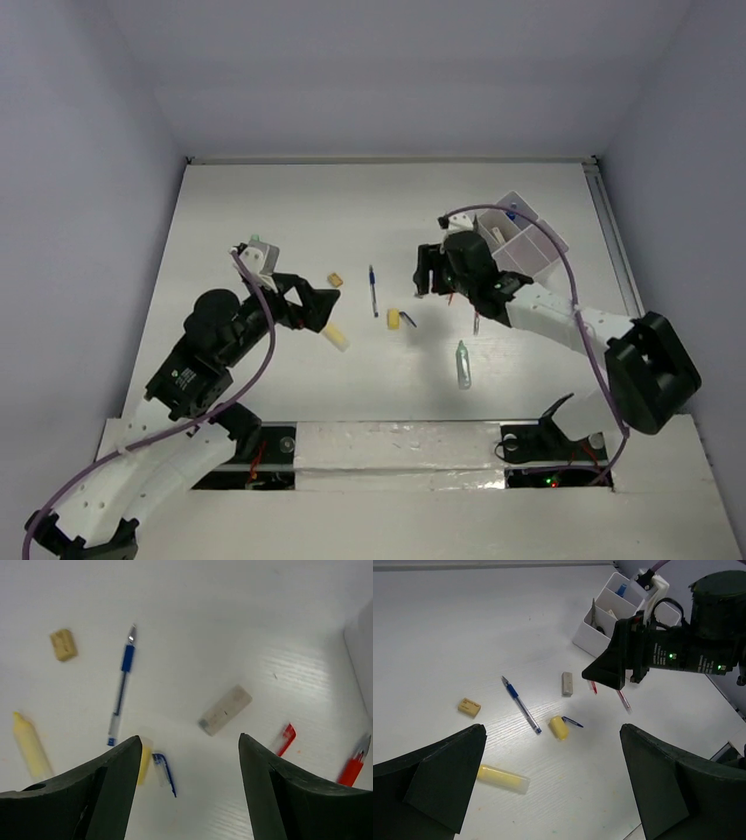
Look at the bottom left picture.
[INFO] remaining stroke from the gripper tips to the grey eraser at (x=224, y=709): 0.070 m
[INFO] the red cap at (x=285, y=738) depth along approach from the gripper tips: 0.046 m
[INFO] the blue cap at (x=164, y=772) ahead of fingertips along the tool axis: 0.033 m
[INFO] fingertip-to-red pen at (x=353, y=767) distance: 0.159 m
